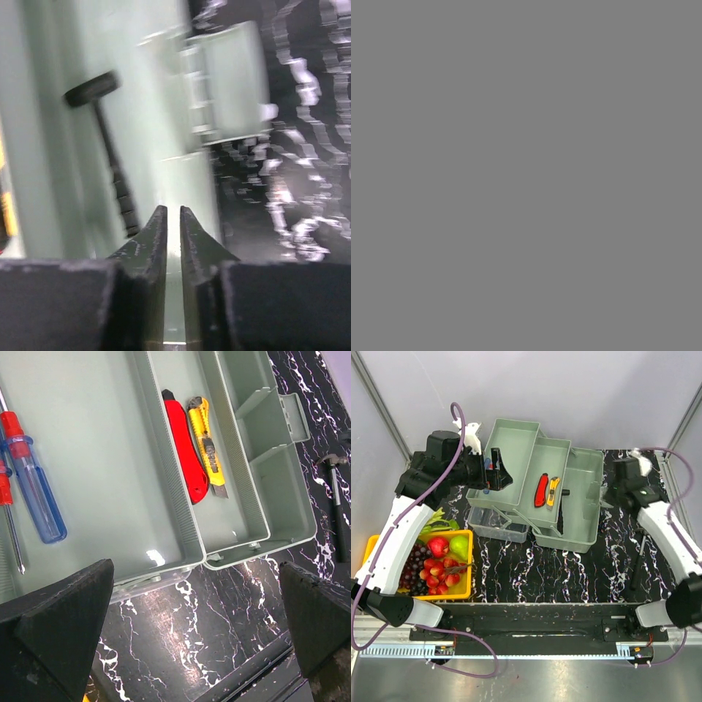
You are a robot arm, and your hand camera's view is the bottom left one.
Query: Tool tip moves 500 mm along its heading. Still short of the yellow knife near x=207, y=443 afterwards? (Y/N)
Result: N
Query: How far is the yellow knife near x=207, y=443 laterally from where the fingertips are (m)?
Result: Right by 0.013 m
